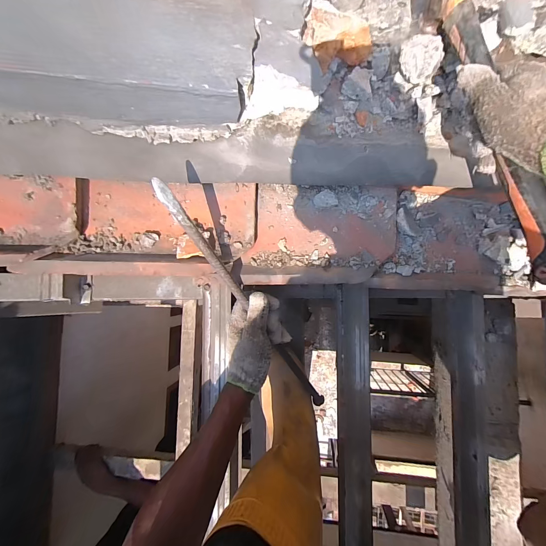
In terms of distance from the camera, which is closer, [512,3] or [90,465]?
[512,3]

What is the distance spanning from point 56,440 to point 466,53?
1590mm

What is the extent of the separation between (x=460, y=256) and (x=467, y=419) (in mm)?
294

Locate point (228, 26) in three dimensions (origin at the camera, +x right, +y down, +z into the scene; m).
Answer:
(-0.044, -0.242, 0.278)

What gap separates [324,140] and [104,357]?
1317mm

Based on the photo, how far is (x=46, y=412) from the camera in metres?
1.046

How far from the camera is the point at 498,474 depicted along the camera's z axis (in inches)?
26.61

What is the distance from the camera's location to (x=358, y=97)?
0.384 metres

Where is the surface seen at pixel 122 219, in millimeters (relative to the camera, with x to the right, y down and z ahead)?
(-197, -70, 369)

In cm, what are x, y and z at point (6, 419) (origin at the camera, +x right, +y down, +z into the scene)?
(-86.1, 47.2, 91.3)

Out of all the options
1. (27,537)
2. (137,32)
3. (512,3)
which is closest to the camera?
(137,32)

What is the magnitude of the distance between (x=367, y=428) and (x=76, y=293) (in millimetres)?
492

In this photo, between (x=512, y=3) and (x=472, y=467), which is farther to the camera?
(x=472, y=467)

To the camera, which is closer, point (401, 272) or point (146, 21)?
point (146, 21)

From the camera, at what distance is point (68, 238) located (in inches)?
13.89

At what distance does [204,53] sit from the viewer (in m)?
0.272

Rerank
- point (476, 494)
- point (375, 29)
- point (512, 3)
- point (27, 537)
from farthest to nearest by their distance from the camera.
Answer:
point (27, 537)
point (476, 494)
point (375, 29)
point (512, 3)

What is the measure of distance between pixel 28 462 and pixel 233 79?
1421 millimetres

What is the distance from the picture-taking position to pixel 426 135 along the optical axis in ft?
1.327

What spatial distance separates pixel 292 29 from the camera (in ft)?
0.961

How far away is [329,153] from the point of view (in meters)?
0.378

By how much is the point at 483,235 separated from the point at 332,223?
0.261 meters

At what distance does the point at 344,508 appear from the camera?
473 millimetres
